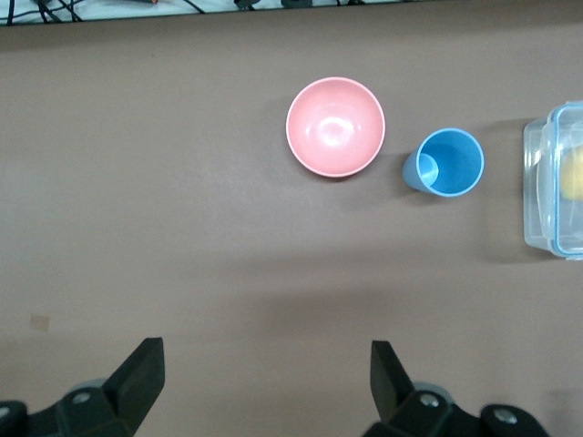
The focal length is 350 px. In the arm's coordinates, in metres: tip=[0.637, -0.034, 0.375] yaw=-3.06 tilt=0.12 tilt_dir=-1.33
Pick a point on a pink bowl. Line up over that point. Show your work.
Pink bowl: pixel (334, 127)
Where the gripper would land: (289, 258)
Error right in the image ≈ 0.069 m
Error up in the image ≈ 0.196 m
Image right, in the arm's axes = (cos(yaw), sin(yaw)) = (cos(-3.06), sin(-3.06)) = (-0.997, -0.082)
Image up, in the arm's axes = (-sin(yaw), cos(yaw)) = (0.082, -0.997)
Move = error right × image right + error up × image up = 0.069 × (-0.997, -0.082) + 0.196 × (0.082, -0.997) = (-0.053, -0.201) m
Target = tip + move = (0.637, -0.034) + (-0.053, -0.201) = (0.584, -0.235) m
Length of the move = √((-0.053)² + (-0.201)²) = 0.208 m
Lined up before moving (within 0.02 m)? 0.208 ≥ 0.02, so no
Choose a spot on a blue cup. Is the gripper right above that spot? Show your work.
Blue cup: pixel (444, 167)
Where the gripper would land: (289, 258)
Error right in the image ≈ 0.228 m
Error up in the image ≈ 0.133 m
Image right, in the arm's axes = (cos(yaw), sin(yaw)) = (cos(-3.06), sin(-3.06)) = (-0.997, -0.082)
Image up, in the arm's axes = (-sin(yaw), cos(yaw)) = (0.082, -0.997)
Move = error right × image right + error up × image up = 0.228 × (-0.997, -0.082) + 0.133 × (0.082, -0.997) = (-0.216, -0.151) m
Target = tip + move = (0.637, -0.034) + (-0.216, -0.151) = (0.421, -0.185) m
Length of the move = √((-0.216)² + (-0.151)²) = 0.264 m
Lined up (within 0.02 m)? 0.264 ≥ 0.02, so no
